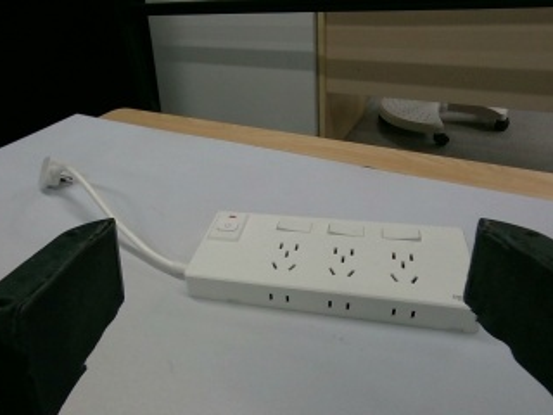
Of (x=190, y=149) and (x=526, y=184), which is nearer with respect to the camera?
(x=526, y=184)

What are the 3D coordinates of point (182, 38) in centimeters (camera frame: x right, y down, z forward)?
(-44.2, -78.9, 173.1)

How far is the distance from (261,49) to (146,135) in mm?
1147

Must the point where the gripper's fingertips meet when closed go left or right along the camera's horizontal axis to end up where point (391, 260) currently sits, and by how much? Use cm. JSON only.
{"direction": "right", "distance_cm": 8.2}

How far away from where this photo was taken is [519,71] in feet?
4.07

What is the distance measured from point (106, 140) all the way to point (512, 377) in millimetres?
581

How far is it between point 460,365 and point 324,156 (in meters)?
0.34

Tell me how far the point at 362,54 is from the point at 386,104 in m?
0.56

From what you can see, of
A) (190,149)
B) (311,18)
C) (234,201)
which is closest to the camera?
(234,201)

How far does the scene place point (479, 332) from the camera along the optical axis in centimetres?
25.8

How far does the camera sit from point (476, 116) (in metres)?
1.98

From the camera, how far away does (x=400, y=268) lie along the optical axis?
278 mm

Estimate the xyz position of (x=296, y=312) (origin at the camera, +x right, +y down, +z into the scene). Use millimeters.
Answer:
(15, 78, 283)

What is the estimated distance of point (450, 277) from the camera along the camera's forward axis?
0.882 feet

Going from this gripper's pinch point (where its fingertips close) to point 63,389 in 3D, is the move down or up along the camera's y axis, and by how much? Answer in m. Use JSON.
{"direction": "down", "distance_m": 0.028}

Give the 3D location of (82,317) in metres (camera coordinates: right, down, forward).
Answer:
(-0.039, 0.022, 0.074)

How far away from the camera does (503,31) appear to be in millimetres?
1205

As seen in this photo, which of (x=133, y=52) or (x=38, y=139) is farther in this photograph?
(x=133, y=52)

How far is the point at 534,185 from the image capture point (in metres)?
0.43

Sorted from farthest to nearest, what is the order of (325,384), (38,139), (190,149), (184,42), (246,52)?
(184,42) → (246,52) → (38,139) → (190,149) → (325,384)

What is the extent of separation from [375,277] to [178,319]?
5.91 inches

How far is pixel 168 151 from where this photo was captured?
0.53m

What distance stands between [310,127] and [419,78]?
0.48 meters

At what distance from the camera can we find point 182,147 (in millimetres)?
539

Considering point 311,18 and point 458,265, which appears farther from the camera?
point 311,18

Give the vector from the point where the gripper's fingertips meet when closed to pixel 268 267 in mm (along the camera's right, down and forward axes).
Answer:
(-10, 39, 177)

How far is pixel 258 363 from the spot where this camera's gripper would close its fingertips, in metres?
0.17
